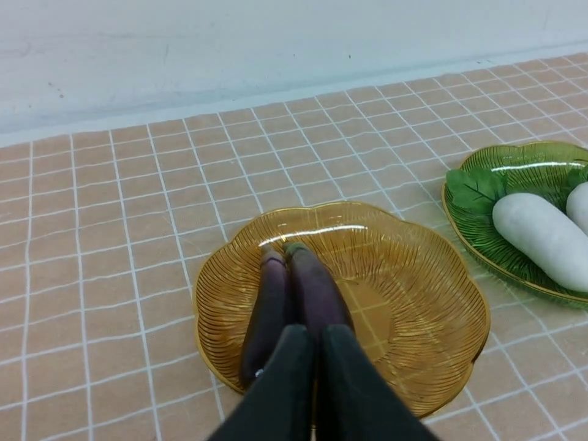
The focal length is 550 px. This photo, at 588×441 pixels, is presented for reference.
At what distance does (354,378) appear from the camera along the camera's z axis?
0.09 meters

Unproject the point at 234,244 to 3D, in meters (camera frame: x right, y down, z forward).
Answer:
(-0.054, 0.022, 0.507)

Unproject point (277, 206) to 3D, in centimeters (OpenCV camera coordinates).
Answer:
(-1.8, -1.6, 59.7)

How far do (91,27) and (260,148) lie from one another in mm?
248

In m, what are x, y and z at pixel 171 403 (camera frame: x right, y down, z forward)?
(-0.093, 0.140, 0.423)

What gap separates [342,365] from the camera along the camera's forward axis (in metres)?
0.10

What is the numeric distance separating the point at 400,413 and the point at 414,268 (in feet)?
1.42

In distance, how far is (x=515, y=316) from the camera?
483 mm

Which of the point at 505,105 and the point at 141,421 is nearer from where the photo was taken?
the point at 141,421

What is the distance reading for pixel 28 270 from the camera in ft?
1.73

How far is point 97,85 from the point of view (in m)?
0.72

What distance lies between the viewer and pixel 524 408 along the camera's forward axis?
0.42 metres

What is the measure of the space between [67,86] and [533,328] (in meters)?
0.61

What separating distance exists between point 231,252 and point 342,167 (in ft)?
0.68

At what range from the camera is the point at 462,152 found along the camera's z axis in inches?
26.80

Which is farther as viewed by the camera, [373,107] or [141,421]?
[373,107]

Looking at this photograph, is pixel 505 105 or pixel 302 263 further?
pixel 505 105

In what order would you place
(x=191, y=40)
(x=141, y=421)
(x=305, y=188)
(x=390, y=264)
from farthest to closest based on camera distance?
(x=191, y=40) → (x=305, y=188) → (x=390, y=264) → (x=141, y=421)

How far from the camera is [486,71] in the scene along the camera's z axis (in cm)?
84.4

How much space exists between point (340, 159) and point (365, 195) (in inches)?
2.78

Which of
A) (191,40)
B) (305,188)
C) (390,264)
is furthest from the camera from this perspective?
(191,40)

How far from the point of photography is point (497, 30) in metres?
0.88

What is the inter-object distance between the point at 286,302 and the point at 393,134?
13.53 inches
